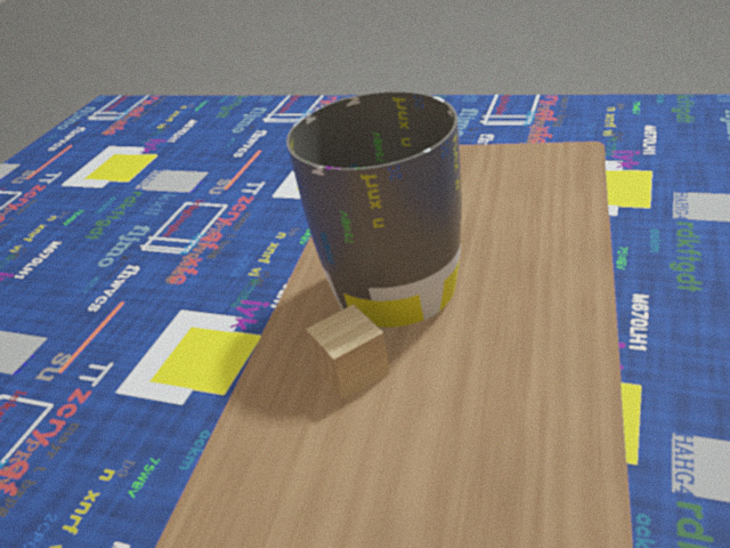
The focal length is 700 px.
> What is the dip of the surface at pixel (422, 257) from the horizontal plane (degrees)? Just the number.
86
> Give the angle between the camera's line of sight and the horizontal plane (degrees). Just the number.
36
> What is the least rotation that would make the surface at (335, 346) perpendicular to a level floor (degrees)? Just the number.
90
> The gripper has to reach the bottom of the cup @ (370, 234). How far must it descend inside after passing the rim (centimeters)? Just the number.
10.6
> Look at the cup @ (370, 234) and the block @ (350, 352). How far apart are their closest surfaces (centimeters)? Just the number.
1.2
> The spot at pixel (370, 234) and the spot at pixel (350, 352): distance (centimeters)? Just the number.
6.2
